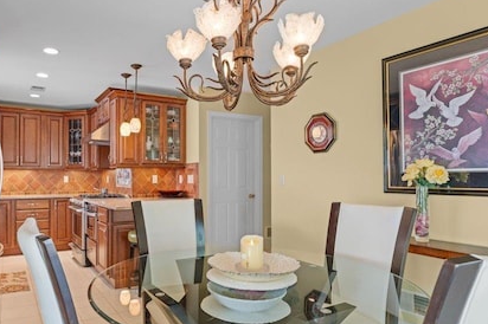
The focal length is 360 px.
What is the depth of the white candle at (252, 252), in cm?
144.3
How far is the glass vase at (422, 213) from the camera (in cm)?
240.6
